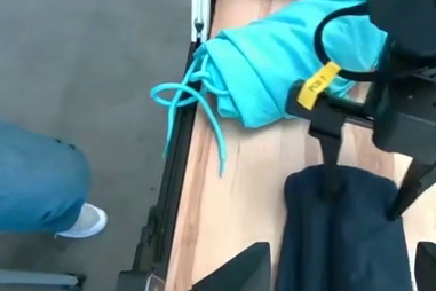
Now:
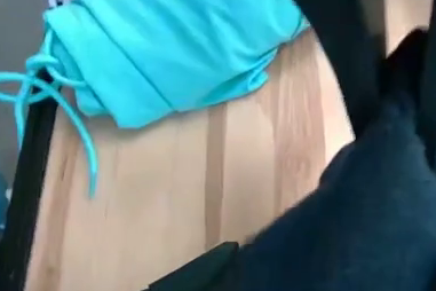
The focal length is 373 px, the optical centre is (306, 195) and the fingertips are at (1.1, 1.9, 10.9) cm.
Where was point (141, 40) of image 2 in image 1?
[267, 62]
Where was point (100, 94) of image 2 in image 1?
[235, 100]
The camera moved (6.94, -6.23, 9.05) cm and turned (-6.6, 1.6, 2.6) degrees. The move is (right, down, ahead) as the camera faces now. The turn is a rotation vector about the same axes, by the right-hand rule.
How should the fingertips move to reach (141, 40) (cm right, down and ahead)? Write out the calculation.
In image 1: (267, 62)
Lens distortion: small
Without the rotation = (267, 62) rotated by (6.6, -1.6, -2.6) degrees = (247, 13)
Disparity in x = 247 - 141 = 106 px
Pixels from centre = 247 - 306 = -59 px
Depth = (focal length * move right - pixels from centre * move ahead) / disparity = (373 * 6.94 - (-59) * 9.05) / 106 = (2588.62 - (-533.95)) / 106 = 3122.57 / 106 = 29.5 cm
Right of the camera: about -13.2 cm
Down from the camera: about -12.3 cm
From the fingertips = (right, down, depth) - fingertips = (-13.2, -12.3, 29.5) - (1.1, 1.9, 10.9) = (-14.3, -14.2, 18.6) cm
Between the fingers? no
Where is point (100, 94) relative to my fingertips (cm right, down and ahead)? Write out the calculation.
In image 1: (235, 100)
Lens distortion: small
Without the rotation = (235, 100) rotated by (6.6, -1.6, -2.6) degrees = (216, 56)
Disparity in x = 216 - 100 = 116 px
Pixels from centre = 216 - 306 = -90 px
Depth = (focal length * move right - pixels from centre * move ahead) / disparity = (373 * 6.94 - (-90) * 9.05) / 116 = (2588.62 - (-814.5)) / 116 = 3403.12 / 116 = 29.3 cm
Right of the camera: about -16.4 cm
Down from the camera: about -8.0 cm
From the fingertips = (right, down, depth) - fingertips = (-16.4, -8.0, 29.3) - (1.1, 1.9, 10.9) = (-17.5, -9.9, 18.4) cm
Between the fingers? no
